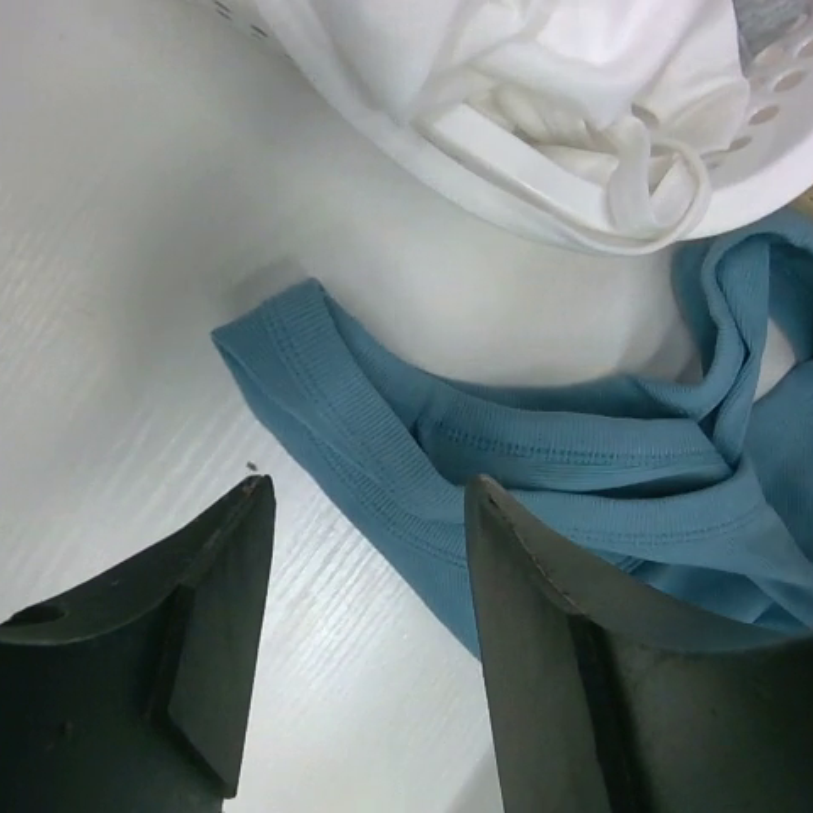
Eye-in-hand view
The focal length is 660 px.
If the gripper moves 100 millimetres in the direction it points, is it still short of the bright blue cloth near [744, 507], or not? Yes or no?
no
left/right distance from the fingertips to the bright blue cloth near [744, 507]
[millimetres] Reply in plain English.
137 millimetres right to line up with the bright blue cloth near [744, 507].
